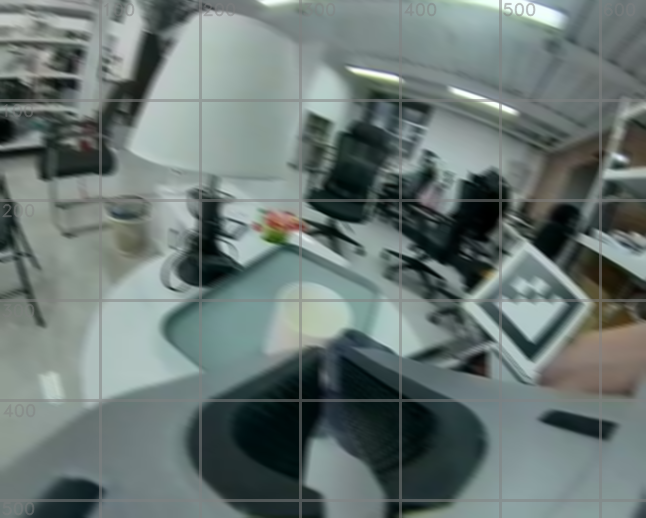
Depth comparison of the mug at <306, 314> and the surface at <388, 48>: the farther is the surface at <388, 48>.
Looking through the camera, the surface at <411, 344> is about 0.37 meters away.
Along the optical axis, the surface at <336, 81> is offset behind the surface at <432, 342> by 2.60 meters.
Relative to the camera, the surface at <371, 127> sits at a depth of 1.78 meters.
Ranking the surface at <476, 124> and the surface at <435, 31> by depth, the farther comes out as the surface at <476, 124>.
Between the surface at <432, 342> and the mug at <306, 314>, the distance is 1.40 meters.
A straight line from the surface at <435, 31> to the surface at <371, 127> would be 1.92 meters long.
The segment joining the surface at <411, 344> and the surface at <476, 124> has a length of 4.91 meters.
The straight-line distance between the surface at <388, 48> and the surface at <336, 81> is 1.45 meters.
